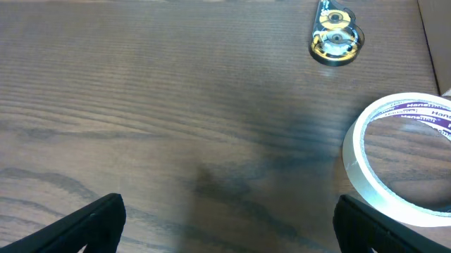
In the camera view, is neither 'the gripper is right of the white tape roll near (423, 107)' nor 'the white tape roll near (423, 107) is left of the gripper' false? no
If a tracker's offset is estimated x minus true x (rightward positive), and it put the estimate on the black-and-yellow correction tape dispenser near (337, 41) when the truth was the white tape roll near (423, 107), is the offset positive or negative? negative
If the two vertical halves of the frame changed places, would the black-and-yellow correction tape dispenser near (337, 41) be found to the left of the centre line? yes
